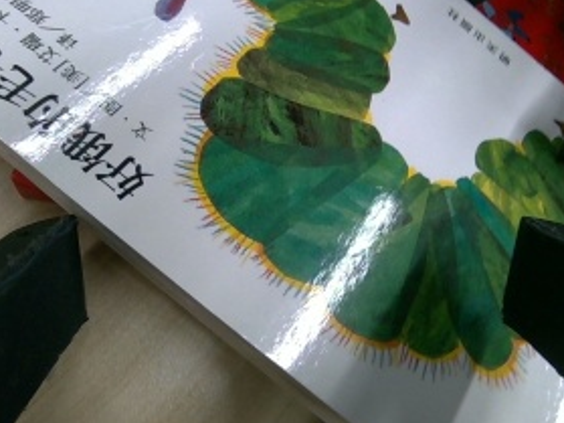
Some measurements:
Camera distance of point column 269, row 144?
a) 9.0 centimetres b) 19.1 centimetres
a) 9.0 centimetres
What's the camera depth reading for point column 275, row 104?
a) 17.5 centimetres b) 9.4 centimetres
b) 9.4 centimetres
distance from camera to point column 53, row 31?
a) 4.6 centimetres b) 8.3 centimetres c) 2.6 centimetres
b) 8.3 centimetres
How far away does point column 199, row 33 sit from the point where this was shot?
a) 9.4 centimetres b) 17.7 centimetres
a) 9.4 centimetres
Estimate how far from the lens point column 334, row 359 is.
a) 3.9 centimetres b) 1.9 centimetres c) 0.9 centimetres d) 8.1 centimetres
d) 8.1 centimetres
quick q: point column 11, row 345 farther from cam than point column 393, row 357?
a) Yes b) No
b) No
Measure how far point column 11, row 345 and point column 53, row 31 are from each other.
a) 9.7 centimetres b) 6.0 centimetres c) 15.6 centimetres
b) 6.0 centimetres
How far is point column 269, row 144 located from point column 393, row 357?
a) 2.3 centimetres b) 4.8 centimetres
b) 4.8 centimetres
